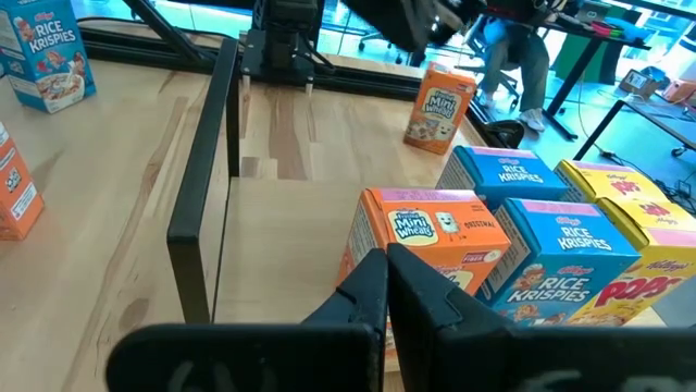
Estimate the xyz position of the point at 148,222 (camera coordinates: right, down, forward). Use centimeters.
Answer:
(-20.4, 2.6, 34.8)

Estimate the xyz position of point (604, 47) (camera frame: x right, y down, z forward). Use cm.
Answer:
(256.3, -153.2, 359.4)

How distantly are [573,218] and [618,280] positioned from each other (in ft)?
0.212

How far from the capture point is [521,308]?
22.5 cm

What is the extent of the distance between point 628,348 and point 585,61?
12.133 ft

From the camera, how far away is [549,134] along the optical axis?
2.965 meters

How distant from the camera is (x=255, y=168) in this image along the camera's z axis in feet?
1.456

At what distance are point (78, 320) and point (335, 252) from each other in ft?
0.672

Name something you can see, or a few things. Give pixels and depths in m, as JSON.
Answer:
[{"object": "boxes", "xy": [433, 242], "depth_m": 0.173}]

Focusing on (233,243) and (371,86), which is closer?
(233,243)

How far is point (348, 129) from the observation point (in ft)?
1.850

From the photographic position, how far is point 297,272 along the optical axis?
0.290 meters

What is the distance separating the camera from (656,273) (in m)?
0.229

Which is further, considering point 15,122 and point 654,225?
point 15,122

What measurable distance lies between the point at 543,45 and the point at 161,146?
3.254 metres

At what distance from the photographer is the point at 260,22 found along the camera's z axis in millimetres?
588

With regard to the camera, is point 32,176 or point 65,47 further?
point 65,47

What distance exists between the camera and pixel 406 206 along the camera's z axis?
0.187 m
